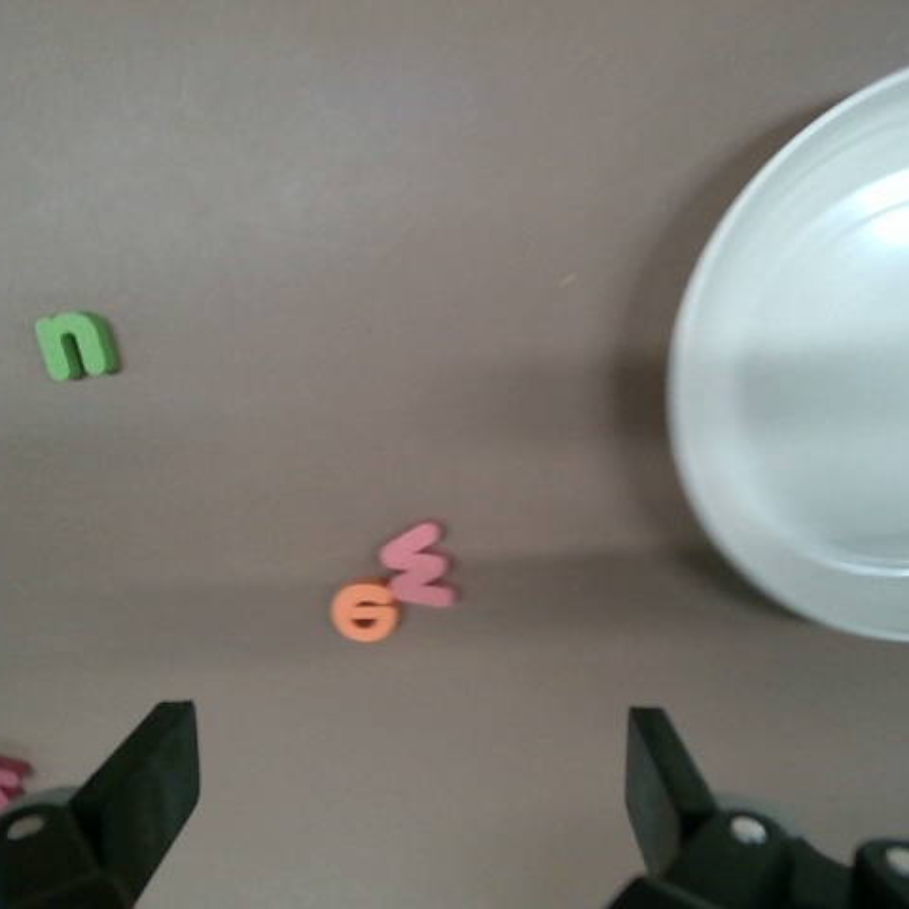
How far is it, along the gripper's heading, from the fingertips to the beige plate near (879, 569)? About 4.5 in.
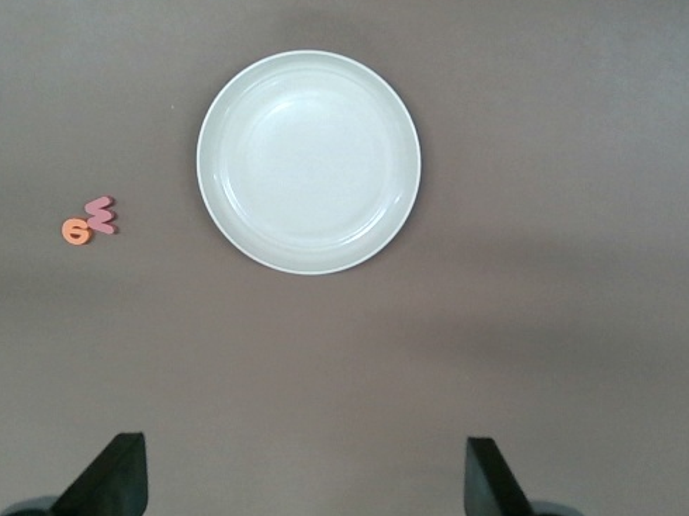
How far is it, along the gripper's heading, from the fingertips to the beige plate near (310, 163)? About 13.9 in.
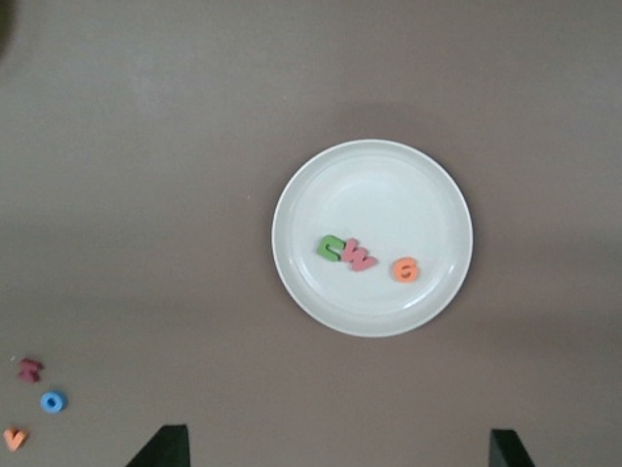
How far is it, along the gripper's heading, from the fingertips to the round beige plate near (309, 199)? About 14.4 in.
